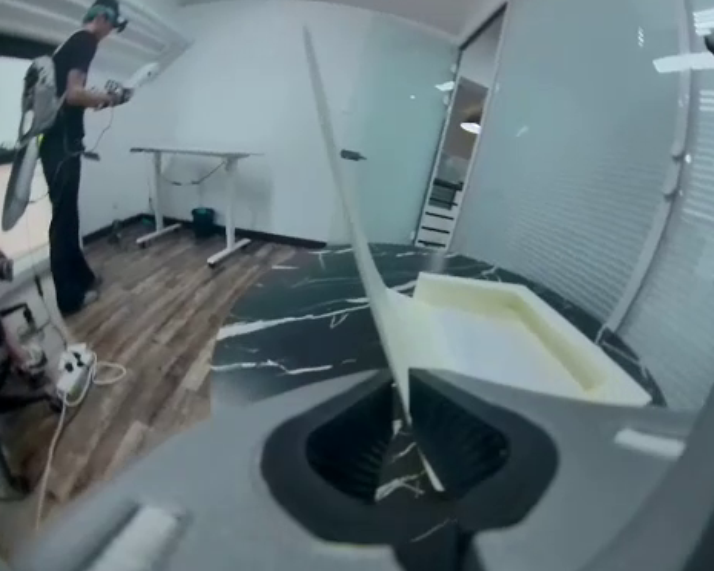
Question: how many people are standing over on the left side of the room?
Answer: just one

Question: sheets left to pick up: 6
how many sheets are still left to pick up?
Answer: there are 6 sheets left to pick up.

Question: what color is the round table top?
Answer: it's black with white marble-like streaks.

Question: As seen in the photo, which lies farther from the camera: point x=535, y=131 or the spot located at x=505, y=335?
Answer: point x=535, y=131

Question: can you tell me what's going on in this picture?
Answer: a gripper is over a table with a thin pale sheet and a shallow pale tray-like thing on it, while someone wearing a headset stands across the room.

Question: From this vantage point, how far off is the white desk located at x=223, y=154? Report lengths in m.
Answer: 1.33

